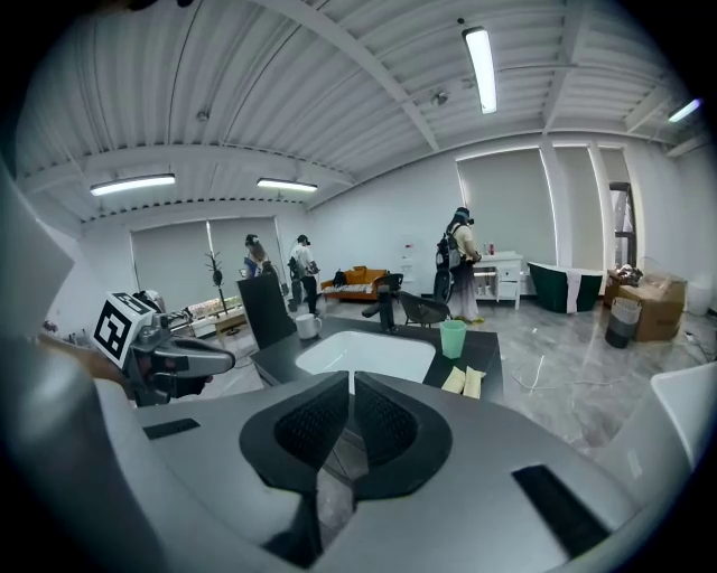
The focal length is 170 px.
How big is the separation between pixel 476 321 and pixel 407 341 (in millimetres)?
2003

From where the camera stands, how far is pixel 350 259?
4.237m

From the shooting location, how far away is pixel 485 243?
7.806 ft

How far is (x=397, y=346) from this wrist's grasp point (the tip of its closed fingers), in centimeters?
52.9

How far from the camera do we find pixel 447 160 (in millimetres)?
2410

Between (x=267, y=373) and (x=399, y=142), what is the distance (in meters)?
3.487

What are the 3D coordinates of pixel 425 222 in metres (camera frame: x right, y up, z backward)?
(1.328, 1.261, -2.973)

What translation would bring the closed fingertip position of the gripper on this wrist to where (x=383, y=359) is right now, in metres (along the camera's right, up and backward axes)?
(0.106, -0.197, -0.456)

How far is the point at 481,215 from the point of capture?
240.4 centimetres

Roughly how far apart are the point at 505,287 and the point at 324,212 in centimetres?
436.8

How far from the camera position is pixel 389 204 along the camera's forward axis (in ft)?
10.792

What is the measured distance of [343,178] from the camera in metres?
3.214

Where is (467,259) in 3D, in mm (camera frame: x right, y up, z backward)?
(1366, 357, -1829)

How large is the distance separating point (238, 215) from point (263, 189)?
88.9 centimetres

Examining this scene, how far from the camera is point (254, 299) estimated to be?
4.982 ft

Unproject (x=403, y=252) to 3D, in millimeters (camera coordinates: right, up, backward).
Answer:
(935, 694, -3158)

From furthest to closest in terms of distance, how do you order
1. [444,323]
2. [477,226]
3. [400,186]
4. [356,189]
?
1. [356,189]
2. [400,186]
3. [477,226]
4. [444,323]

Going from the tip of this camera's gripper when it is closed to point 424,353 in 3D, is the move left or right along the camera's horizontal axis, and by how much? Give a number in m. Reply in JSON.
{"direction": "right", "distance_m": 0.230}

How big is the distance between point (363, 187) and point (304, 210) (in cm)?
206.3

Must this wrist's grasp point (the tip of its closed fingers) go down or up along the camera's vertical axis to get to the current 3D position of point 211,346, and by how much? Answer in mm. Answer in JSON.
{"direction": "down", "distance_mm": 32}

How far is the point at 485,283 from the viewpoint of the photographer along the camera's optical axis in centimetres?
247.8

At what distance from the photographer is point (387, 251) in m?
3.584

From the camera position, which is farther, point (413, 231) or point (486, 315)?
point (413, 231)

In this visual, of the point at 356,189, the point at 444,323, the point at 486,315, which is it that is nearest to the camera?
the point at 444,323

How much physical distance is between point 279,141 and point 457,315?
3439 mm

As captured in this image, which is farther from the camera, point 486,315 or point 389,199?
point 389,199

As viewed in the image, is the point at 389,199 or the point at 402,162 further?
the point at 389,199
